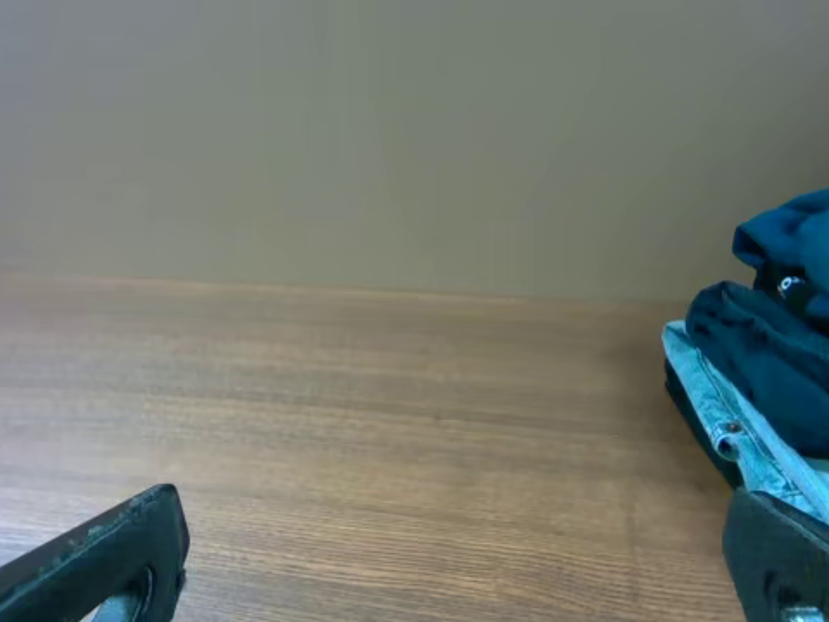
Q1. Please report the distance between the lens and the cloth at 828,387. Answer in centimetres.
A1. 30.0cm

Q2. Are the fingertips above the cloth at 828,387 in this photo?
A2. no

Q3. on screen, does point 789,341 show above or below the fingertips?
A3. above

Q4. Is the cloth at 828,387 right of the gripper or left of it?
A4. right

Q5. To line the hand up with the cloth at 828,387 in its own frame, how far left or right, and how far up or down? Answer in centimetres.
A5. right by 19.3cm and down by 9.2cm

